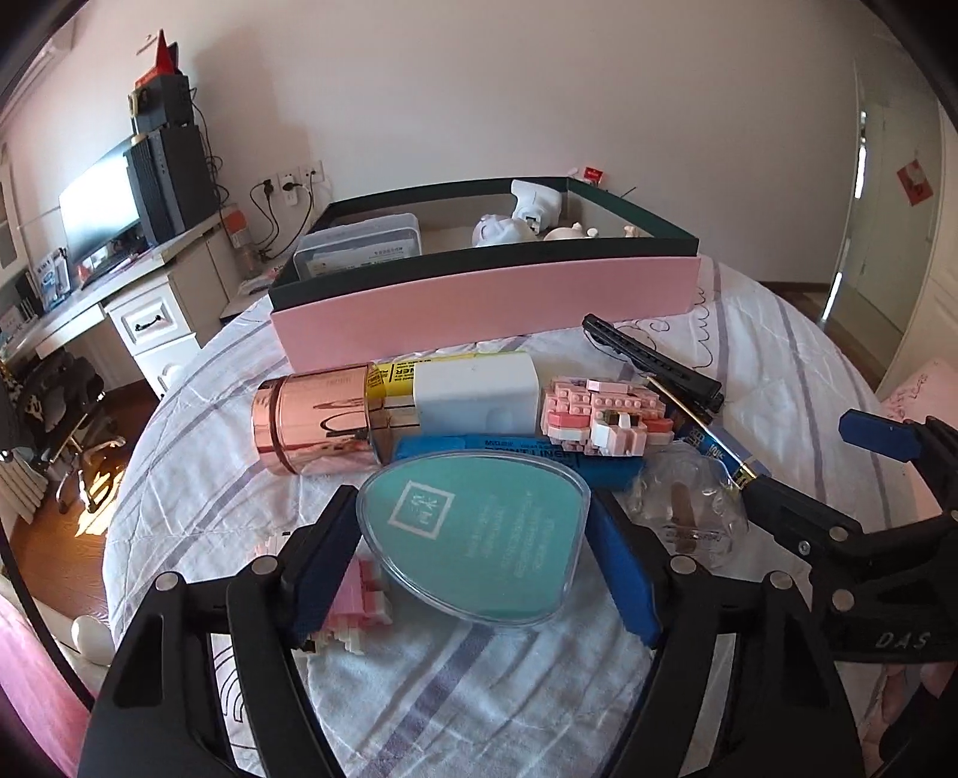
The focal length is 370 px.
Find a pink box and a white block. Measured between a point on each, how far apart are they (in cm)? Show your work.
Pink box: at (485, 298), depth: about 20.4 cm
White block: at (475, 394), depth: about 14.0 cm
Gap across the image: about 5.4 cm
Depth gap = 20.4 - 14.0 = 6.4 cm
Distance = sqrt(gap across the image^2 + depth gap^2) = sqrt(5.4^2 + 6.4^2) = 8.4 cm
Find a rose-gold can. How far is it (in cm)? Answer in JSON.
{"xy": [312, 419], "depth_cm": 13.1}
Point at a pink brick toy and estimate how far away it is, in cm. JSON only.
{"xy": [605, 415], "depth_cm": 12.3}
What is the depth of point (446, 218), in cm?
37.9
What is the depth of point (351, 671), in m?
0.089
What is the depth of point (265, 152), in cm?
94.9
